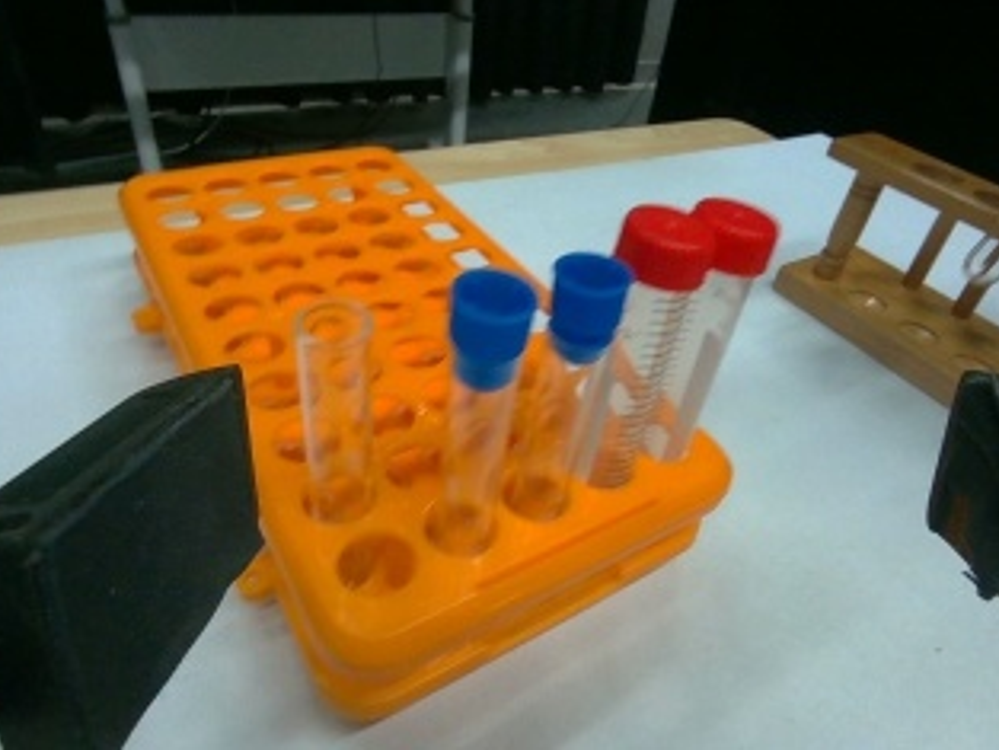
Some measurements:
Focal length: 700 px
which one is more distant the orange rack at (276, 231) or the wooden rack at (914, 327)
The wooden rack
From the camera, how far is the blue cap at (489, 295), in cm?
12.7 cm
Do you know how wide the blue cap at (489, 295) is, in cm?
1.4 cm
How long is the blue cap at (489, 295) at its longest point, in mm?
22 mm
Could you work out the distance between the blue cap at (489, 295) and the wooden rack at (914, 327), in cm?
29.3 cm
